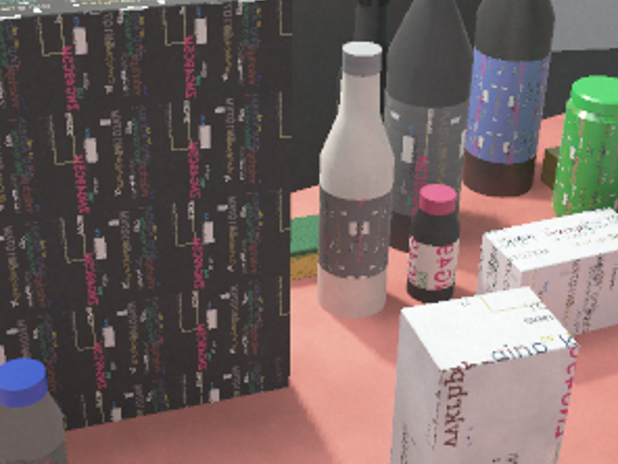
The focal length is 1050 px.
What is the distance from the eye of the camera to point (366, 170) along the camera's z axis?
2.681ft

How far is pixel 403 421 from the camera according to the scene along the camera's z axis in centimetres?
64.9

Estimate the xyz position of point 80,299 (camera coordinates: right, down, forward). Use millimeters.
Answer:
(-153, 45, 715)

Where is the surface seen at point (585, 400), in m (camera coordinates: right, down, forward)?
(0.213, 0.130, 0.801)

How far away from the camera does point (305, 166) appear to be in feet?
4.808

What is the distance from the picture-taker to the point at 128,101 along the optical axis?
0.653 metres

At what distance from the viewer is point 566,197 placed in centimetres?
101.1

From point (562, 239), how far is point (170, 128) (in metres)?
0.355

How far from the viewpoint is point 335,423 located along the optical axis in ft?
2.548

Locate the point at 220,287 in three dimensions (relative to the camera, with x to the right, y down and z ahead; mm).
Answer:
(-62, 39, 744)

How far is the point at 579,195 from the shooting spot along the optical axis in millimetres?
1000

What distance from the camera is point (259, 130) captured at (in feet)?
2.265

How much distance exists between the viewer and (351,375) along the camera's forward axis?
2.705ft
